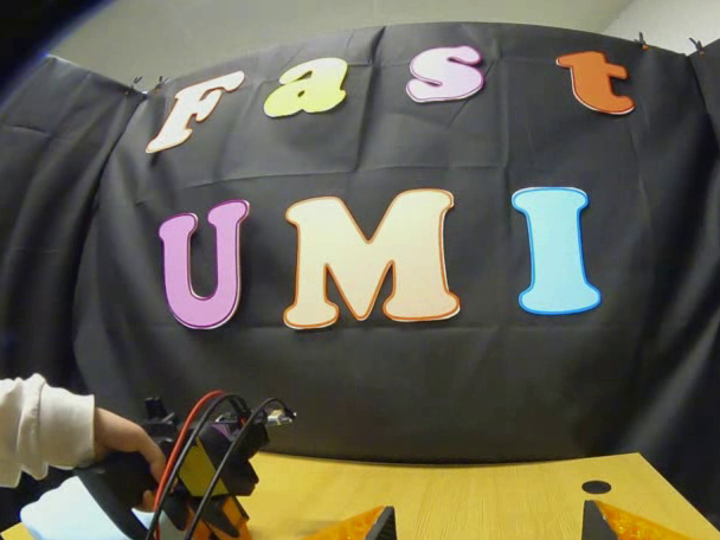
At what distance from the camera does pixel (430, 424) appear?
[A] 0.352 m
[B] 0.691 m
[B] 0.691 m
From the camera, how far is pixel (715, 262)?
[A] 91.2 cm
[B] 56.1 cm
[B] 56.1 cm
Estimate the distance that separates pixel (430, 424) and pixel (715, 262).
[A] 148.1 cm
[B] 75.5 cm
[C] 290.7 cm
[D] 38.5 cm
[B] 75.5 cm
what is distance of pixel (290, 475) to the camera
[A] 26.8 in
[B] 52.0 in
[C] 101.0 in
[A] 26.8 in
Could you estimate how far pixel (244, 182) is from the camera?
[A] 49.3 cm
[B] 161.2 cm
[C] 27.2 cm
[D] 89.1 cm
[D] 89.1 cm
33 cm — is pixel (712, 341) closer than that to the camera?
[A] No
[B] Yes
[A] No
